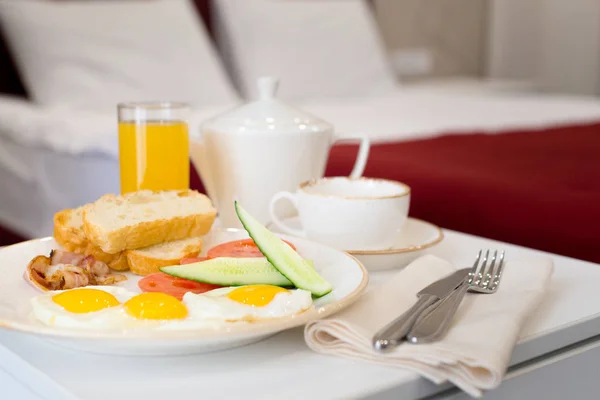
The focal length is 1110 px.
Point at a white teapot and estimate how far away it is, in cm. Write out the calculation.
Location: (264, 153)
Edges: (200, 173), (364, 135)
Span in pixels = sqrt((364 - 200)**2 + (173 - 135)**2) = 168 px
Physical span ~ 15.5 cm
Depth = focal length * physical span / span in pixels = 1110 * 15.5 / 168 = 102.4 cm
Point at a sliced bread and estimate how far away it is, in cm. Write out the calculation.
Location: (146, 219)
Edges: (83, 226), (215, 211)
Span in pixels = sqrt((215 - 83)**2 + (226 - 211)**2) = 133 px
Physical span ~ 10.7 cm
Depth = focal length * physical span / span in pixels = 1110 * 10.7 / 133 = 89.3 cm
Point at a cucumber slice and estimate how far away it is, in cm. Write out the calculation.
Location: (230, 272)
Edges: (159, 268), (291, 282)
Span in pixels = sqrt((291 - 159)**2 + (282 - 268)**2) = 133 px
Physical span ~ 9.5 cm
Depth = focal length * physical span / span in pixels = 1110 * 9.5 / 133 = 79.3 cm
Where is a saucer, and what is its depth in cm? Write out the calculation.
Location: (399, 250)
Edges: (267, 226), (439, 242)
Span in pixels = sqrt((439 - 267)**2 + (242 - 226)**2) = 173 px
Physical span ~ 14.8 cm
Depth = focal length * physical span / span in pixels = 1110 * 14.8 / 173 = 95.0 cm
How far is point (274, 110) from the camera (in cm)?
102.9
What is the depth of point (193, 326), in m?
0.72
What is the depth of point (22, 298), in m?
0.79
